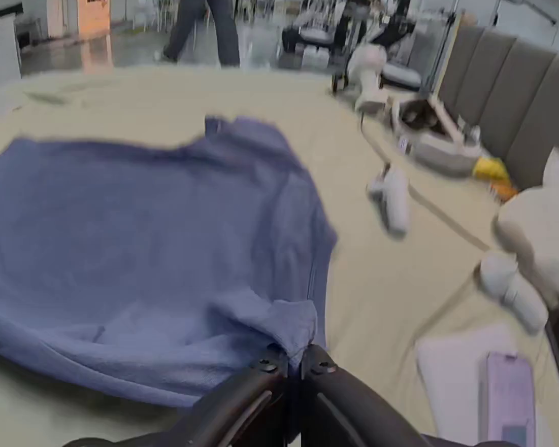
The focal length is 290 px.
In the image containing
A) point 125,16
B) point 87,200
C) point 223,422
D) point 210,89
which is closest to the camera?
point 223,422

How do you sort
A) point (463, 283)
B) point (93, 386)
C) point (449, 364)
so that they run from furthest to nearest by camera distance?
point (463, 283) → point (449, 364) → point (93, 386)

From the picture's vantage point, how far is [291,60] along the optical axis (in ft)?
10.386

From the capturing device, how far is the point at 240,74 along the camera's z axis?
863mm

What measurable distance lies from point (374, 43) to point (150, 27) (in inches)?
204.02

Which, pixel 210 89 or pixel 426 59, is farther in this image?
pixel 426 59

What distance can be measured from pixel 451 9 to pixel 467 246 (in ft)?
11.412

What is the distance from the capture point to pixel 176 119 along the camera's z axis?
556mm

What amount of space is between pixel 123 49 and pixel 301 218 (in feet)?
14.835

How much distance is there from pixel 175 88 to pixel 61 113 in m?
0.316

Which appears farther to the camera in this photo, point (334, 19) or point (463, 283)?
point (334, 19)

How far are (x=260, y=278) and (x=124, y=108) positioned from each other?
55.1 centimetres

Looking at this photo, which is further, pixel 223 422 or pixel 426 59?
pixel 426 59

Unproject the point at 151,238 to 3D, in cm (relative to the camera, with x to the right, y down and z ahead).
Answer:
(-15.2, 1.8, 32.3)

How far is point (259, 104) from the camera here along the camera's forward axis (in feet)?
2.170

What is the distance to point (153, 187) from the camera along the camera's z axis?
0.389 metres

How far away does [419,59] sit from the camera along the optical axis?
10.472 feet

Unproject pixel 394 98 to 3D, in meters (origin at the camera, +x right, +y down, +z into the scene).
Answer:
(0.292, -0.323, 0.659)

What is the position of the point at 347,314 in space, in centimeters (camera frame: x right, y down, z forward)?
(6.8, 9.3, 27.9)

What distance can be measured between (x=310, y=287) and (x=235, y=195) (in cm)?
17.3

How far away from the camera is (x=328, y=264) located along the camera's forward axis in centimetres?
32.3

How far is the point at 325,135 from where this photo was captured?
0.571m

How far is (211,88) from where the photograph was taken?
28.39 inches
